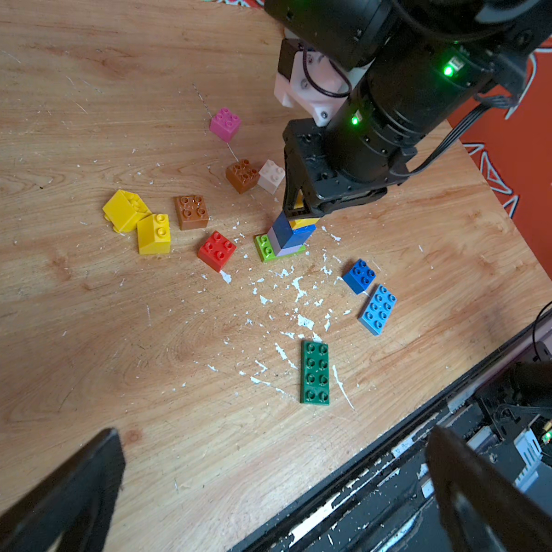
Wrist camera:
Suppose a grasp at the current spot misses the pink brick near (226,121). Seen from the camera, which side of the empty grasp is the pink brick near (226,121) on, right or left? Answer: left
Splitting the photo into two halves along a vertical line through the gripper, is the blue brick near (382,303) found in the right or left part? Answer: right
Using only one horizontal arrow key, which one, right or left, walks a crosshair from the pink brick near (226,121) onto the blue brick near (382,303)? Answer: right
Which is nearer to bumping into the bottom border of the picture: the blue brick near (382,303) or the pink brick near (226,121)? Answer: the blue brick
If the photo were read like a map with north at the top, which of the blue brick near (382,303) or the pink brick near (226,121) would be further south? Answer: the blue brick
